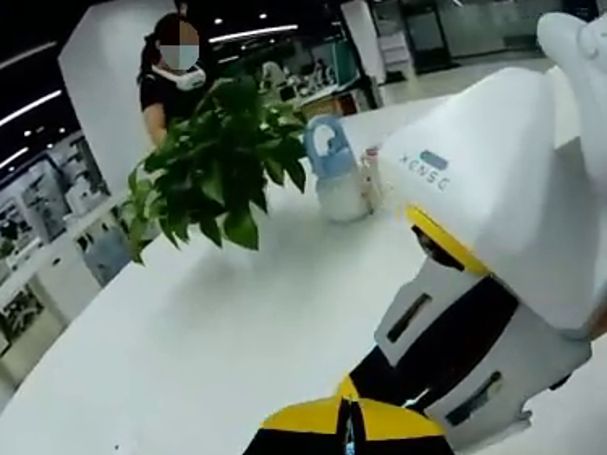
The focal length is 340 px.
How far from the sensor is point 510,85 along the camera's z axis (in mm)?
68

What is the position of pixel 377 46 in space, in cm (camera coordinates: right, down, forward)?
(110.4, -290.8, 481.7)

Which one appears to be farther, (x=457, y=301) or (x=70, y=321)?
(x=70, y=321)

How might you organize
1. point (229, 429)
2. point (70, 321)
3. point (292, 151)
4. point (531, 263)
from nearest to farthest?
1. point (531, 263)
2. point (229, 429)
3. point (292, 151)
4. point (70, 321)

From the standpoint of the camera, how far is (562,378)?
3.14 inches

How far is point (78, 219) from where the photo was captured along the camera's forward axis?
2599mm

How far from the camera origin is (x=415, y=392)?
138mm

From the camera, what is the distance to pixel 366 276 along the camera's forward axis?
0.503m

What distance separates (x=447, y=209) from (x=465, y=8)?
230.52 inches

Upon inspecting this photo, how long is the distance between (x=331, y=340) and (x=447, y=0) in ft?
18.567

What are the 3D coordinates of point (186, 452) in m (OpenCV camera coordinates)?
(-0.152, 0.269, 0.334)

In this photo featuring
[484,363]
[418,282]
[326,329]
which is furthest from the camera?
[326,329]

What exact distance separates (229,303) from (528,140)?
1.880ft

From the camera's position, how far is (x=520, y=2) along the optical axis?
11.923 ft

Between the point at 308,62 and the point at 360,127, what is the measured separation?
3.779 m

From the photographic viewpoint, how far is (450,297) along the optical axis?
0.124 m

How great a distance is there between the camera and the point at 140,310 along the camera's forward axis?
2.279ft

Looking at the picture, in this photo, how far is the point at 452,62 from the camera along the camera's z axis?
4578 mm

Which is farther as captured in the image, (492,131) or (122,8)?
(122,8)

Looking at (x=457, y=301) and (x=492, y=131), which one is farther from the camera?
(x=457, y=301)

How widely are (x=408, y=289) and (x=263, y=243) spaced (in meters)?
0.598

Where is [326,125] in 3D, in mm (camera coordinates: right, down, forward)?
(39, -190, 616)

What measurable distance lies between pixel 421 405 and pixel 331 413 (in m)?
0.049
